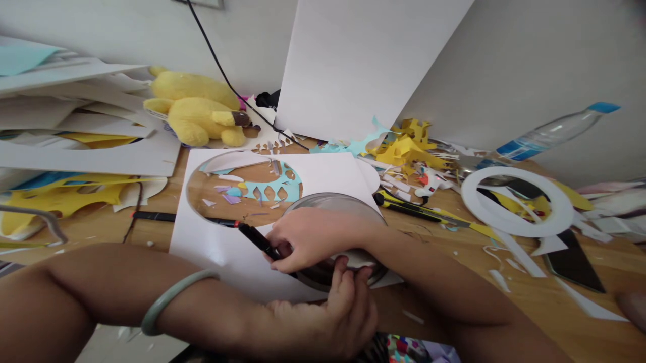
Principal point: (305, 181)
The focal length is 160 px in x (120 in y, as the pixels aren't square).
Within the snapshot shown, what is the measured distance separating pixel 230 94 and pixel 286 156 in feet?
0.786

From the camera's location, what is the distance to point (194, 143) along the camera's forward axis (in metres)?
0.312

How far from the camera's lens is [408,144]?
1.177 ft

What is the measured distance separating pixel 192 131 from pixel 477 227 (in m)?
0.601

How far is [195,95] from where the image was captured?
0.334 m

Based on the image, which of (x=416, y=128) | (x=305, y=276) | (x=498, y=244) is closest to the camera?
(x=305, y=276)

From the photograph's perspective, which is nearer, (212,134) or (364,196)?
(364,196)

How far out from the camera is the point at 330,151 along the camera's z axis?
0.375m

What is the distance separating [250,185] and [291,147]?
17.2cm

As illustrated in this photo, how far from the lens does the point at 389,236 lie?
16.2cm

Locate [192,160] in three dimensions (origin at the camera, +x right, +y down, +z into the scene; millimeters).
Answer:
(-200, -49, 283)

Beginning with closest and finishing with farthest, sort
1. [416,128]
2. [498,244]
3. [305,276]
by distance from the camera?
[305,276], [498,244], [416,128]

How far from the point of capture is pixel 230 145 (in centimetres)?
35.9

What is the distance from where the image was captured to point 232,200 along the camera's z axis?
0.930ft

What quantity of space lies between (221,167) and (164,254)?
20.0cm

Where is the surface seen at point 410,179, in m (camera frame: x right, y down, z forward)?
(0.249, -0.005, 0.384)

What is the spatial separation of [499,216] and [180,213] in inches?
22.76

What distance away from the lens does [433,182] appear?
357mm

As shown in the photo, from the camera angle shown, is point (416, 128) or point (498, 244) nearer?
point (498, 244)

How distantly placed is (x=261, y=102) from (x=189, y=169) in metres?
0.291

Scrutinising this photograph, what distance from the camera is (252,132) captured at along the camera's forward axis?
0.446 meters

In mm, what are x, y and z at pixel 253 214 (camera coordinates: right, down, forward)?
(-90, 75, 271)
